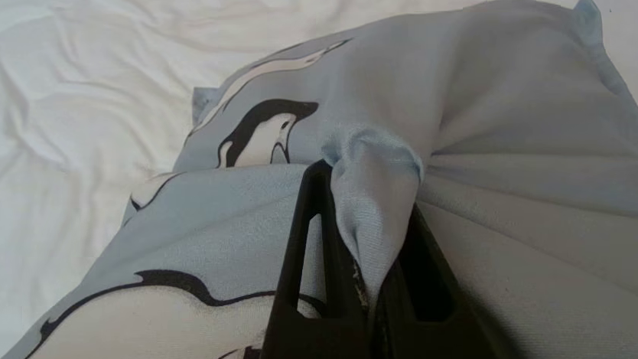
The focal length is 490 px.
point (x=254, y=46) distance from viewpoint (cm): 73.3
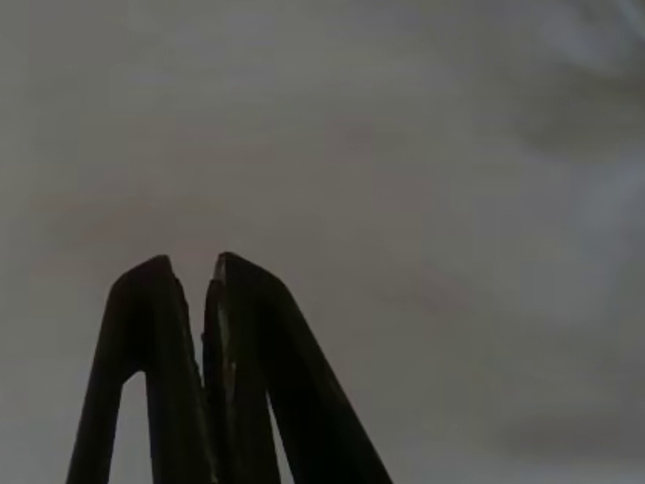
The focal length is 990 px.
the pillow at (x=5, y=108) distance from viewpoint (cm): 17.4
